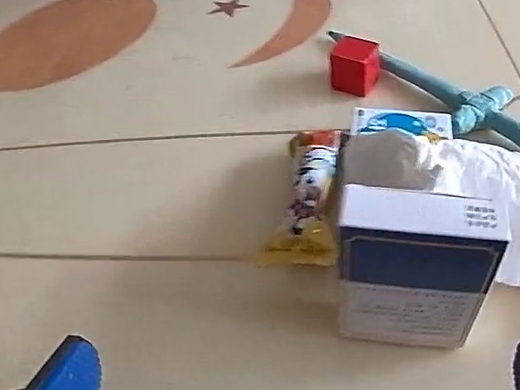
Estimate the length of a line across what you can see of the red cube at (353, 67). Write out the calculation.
Real size: about 4.2 cm
Edge pixels: (347, 95), (360, 38)
Size in the image = sqrt((360 - 347)^2 + (95 - 38)^2) = 58 px
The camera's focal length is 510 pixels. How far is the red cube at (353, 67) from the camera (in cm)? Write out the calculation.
Distance = focal length * real size / size in the image = 510 * 4.2 / 58 = 36.9 cm
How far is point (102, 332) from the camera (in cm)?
24.3
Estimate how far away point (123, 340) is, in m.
0.240
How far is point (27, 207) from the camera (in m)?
0.305
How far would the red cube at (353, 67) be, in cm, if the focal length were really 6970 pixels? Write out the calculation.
Distance = focal length * real size / size in the image = 6970 * 4.2 / 58 = 504.7 cm
